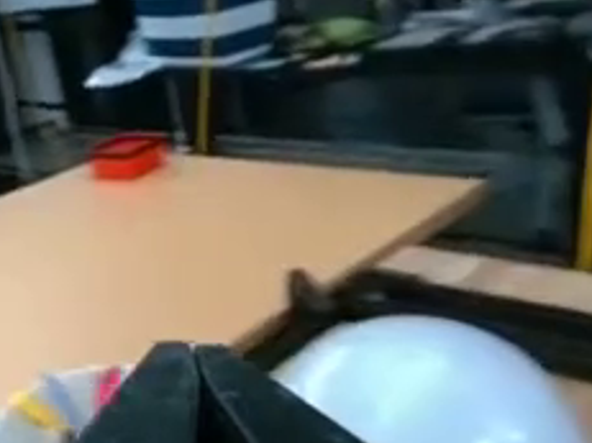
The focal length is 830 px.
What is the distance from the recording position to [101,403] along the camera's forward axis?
0.51 meters

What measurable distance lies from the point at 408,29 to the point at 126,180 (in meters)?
1.37

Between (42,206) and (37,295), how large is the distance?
0.41m

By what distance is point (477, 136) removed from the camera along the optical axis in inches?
104.15

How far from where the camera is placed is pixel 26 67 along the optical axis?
4175 millimetres

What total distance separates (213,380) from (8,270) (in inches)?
41.65

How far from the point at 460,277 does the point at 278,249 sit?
0.24 metres

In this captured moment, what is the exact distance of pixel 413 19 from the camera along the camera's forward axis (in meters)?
2.65

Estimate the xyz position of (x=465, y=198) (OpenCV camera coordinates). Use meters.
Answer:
(0.218, -0.030, 1.193)

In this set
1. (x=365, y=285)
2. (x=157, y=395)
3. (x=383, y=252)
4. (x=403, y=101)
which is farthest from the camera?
(x=403, y=101)

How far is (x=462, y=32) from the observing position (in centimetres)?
248.0

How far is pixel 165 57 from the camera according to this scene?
2.62 m

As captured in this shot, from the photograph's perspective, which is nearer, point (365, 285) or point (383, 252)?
point (365, 285)

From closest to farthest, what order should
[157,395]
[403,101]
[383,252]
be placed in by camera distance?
[157,395] < [383,252] < [403,101]

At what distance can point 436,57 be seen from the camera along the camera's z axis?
2.45 metres

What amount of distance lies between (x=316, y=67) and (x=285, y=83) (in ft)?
0.36

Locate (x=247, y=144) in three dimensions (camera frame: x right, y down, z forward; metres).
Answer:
(-0.160, -0.237, 2.607)

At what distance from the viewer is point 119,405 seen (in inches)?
3.20

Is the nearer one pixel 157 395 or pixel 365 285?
pixel 157 395

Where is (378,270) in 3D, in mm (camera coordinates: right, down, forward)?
(82, 53, 926)

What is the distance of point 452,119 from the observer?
8.671 feet

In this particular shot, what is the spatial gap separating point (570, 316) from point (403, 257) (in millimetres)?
238
